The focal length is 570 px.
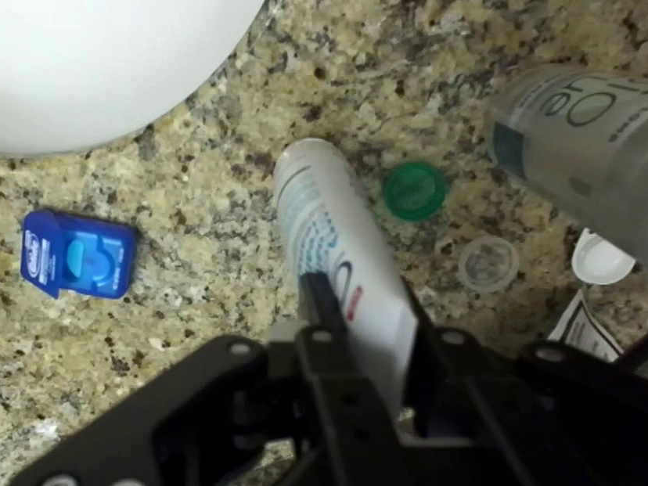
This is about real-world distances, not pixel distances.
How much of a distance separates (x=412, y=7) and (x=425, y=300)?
15.5 cm

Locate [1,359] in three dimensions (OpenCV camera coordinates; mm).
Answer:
(-198, 72, 334)

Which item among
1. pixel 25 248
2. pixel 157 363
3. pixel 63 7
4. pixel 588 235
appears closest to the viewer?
pixel 63 7

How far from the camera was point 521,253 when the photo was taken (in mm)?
326

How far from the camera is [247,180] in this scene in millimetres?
302

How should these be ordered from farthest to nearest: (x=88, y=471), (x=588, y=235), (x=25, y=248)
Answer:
(x=588, y=235) > (x=25, y=248) > (x=88, y=471)

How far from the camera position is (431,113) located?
0.294 m

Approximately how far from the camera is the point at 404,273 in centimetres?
32.7

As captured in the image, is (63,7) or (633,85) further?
(63,7)

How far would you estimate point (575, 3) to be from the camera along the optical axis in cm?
27.9

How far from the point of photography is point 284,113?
290 millimetres

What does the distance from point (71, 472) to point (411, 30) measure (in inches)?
9.87

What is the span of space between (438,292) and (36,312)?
23.5cm

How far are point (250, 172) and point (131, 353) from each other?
136 mm

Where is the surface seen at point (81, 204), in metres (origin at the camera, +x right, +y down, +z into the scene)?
(-0.132, -0.021, 0.300)

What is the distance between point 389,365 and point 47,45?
0.243 m

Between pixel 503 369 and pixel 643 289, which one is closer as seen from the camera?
pixel 503 369

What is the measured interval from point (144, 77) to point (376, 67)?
116 mm

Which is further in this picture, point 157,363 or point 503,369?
point 157,363

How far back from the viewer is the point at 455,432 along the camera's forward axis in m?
0.109

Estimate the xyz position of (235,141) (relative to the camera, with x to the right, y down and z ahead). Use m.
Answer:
(-0.046, -0.053, 0.294)

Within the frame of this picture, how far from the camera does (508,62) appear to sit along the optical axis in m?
0.287

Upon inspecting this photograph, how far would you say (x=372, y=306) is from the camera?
0.142m
